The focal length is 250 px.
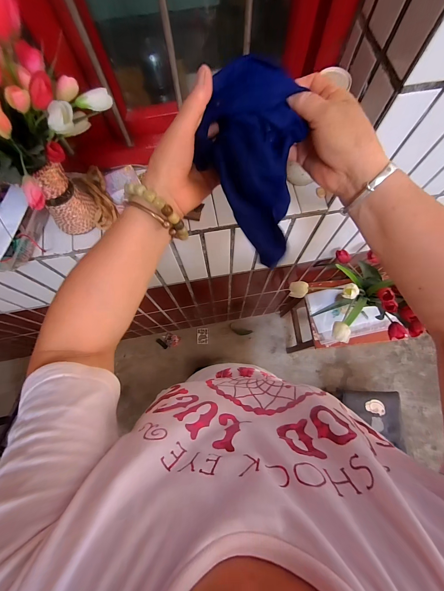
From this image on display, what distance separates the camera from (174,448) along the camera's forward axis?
0.694 feet

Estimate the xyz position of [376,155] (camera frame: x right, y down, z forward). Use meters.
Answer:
(0.143, -0.130, 0.228)

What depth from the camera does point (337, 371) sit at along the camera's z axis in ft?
4.105

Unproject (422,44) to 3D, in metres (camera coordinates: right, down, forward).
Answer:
(0.227, -0.285, 0.279)

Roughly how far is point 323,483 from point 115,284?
25.4 cm

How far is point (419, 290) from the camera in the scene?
0.828 feet

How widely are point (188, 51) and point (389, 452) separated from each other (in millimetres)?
1285

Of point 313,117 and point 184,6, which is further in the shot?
point 184,6

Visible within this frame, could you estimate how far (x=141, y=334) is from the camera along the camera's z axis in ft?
4.308

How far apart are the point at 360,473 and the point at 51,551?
0.683ft

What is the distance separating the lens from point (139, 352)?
52.61 inches

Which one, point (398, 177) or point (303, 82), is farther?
point (303, 82)

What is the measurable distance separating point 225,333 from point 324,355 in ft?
1.748

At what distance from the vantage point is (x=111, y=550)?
14.0 centimetres

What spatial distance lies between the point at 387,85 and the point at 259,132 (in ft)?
0.813

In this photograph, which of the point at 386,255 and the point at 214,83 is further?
the point at 386,255

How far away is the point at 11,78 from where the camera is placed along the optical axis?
0.263 metres

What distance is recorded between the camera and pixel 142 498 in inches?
6.60

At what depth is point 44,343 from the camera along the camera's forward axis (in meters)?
0.270

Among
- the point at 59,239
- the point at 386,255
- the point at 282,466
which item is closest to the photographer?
the point at 282,466

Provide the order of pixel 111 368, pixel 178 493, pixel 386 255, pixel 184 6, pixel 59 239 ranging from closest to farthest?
pixel 178 493 → pixel 386 255 → pixel 111 368 → pixel 59 239 → pixel 184 6

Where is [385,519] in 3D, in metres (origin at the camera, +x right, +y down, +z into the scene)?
(0.106, 0.146, 0.159)

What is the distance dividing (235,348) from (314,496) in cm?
114.7
